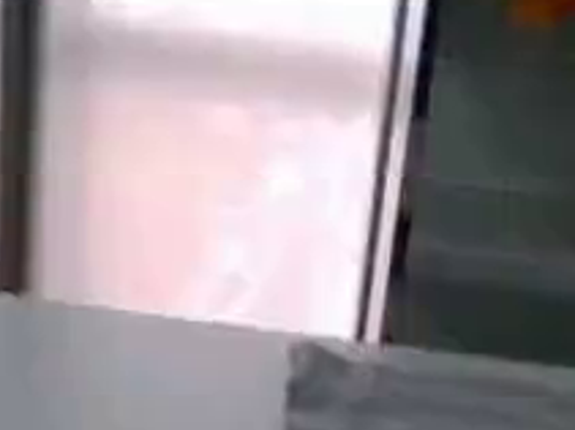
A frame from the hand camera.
<question>From the camera's viewpoint, is pixel (91, 137) closer in than pixel (538, 151)? True or false?</question>
<answer>false</answer>
<question>ok so pixel (532, 322) and pixel (104, 262), which one is further away from the camera in this shot</question>
<answer>I'd go with pixel (104, 262).</answer>
<question>What is the direct line distance between pixel (104, 262) and pixel (538, 151)?</question>
<answer>It comes to 0.85m.</answer>
<question>Determine whether pixel (565, 131) is positioned farther from the camera than pixel (284, 53). True or false?</question>
<answer>false</answer>
<question>Based on this photo, what's the distance between pixel (565, 131) and pixel (284, 53)?</question>
<answer>The distance is about 0.52m.</answer>
<question>distance camera pixel (276, 219)</question>
<answer>About 1.71m.</answer>
<question>How far is pixel (91, 137) from pixel (276, 219)?</question>
<answer>Roughly 0.38m.</answer>
